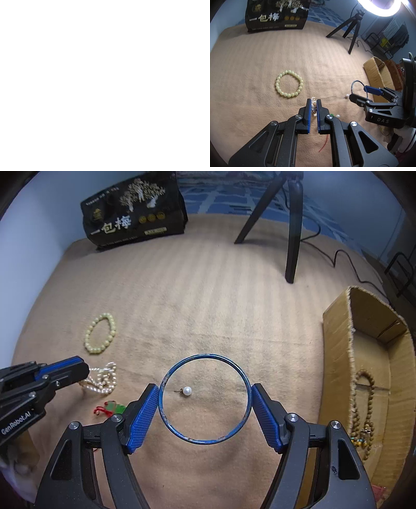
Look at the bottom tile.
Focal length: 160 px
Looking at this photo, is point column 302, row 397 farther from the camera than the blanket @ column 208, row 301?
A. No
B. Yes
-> A. No
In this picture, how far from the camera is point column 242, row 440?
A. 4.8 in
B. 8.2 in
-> A. 4.8 in
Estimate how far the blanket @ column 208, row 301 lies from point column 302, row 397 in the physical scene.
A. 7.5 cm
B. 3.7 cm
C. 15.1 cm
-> C. 15.1 cm
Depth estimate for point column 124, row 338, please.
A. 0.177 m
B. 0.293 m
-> A. 0.177 m
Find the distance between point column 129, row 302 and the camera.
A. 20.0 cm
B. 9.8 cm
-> A. 20.0 cm
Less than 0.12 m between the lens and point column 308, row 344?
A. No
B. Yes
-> A. No
